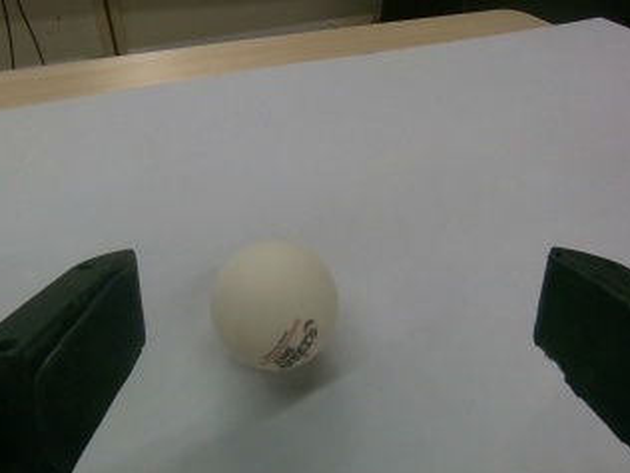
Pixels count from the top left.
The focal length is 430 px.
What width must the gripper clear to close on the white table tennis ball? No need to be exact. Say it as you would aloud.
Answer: Thirty-seven millimetres
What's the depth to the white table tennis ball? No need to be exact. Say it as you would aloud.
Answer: One hundred twenty-one millimetres
